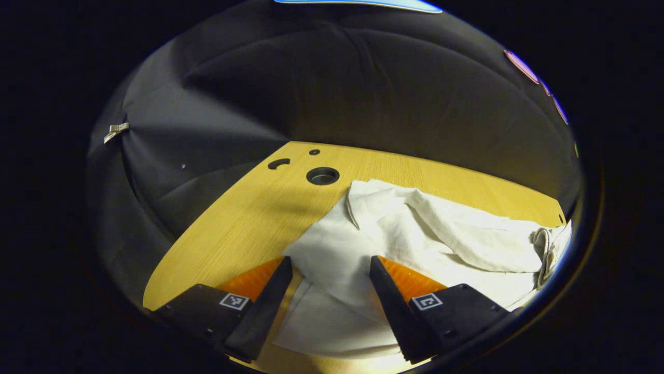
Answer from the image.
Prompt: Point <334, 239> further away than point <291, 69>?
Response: No.

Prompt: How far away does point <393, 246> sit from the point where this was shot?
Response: Approximately 15.2 centimeters.

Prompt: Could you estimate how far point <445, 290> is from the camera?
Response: Approximately 6.5 centimeters.

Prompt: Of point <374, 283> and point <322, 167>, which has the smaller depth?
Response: Point <374, 283>.

